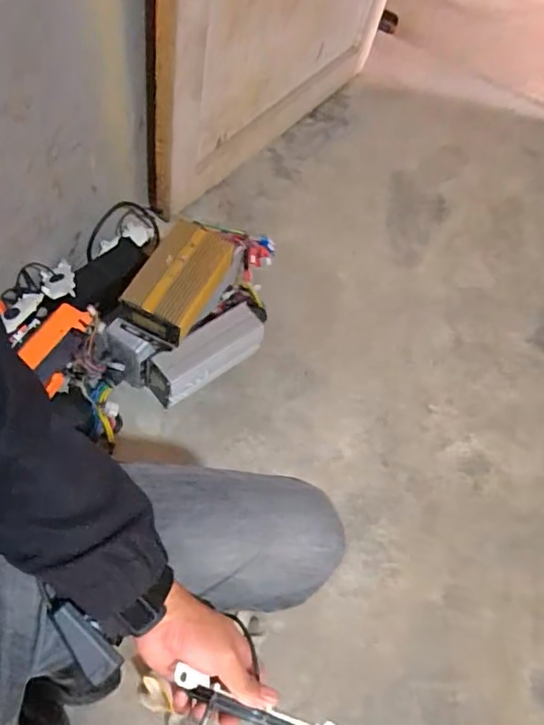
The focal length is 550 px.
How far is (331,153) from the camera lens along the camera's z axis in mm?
1499

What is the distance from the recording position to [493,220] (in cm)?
138.7

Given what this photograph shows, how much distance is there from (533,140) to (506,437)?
821 mm

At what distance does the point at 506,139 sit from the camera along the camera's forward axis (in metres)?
1.52

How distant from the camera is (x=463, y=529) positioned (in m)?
1.02

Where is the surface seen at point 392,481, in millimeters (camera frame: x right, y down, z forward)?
(214, 225, 1051)

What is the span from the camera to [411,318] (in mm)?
1216

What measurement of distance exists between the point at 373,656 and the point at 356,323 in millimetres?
638

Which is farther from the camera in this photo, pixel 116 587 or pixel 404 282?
pixel 404 282

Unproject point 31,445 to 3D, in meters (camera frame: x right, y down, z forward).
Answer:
(-0.170, 0.058, 0.360)

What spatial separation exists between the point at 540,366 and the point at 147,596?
1048 millimetres

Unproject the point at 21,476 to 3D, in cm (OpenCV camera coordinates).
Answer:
(-17.3, 7.8, 34.9)

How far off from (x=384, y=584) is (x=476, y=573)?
0.16m

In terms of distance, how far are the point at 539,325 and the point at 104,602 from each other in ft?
3.75

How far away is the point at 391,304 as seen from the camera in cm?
122.4

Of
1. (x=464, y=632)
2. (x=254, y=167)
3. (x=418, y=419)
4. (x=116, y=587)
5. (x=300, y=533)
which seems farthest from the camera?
(x=254, y=167)

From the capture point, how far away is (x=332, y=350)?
3.873ft

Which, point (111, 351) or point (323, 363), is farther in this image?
point (323, 363)

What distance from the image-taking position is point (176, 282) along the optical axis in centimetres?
94.9

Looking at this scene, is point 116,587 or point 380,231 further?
point 380,231

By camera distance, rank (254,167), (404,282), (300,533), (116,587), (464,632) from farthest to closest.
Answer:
(254,167) → (404,282) → (464,632) → (300,533) → (116,587)

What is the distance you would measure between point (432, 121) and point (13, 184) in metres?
1.11

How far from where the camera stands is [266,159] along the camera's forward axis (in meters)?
1.40
